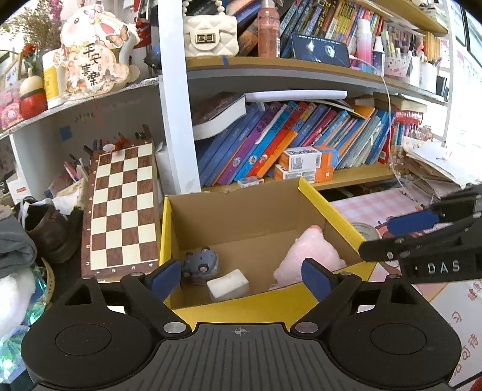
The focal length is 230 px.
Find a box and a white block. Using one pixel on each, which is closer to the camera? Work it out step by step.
Box: pixel (300, 158), depth ≈ 48.7 cm
White block: pixel (233, 285), depth ≈ 28.6 cm
Compare the depths: 28.6 < 48.7
Closer: white block
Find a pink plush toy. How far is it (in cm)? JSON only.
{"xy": [310, 244], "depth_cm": 26.1}
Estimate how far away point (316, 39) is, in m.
0.387
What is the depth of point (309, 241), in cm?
26.6
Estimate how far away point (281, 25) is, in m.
0.373
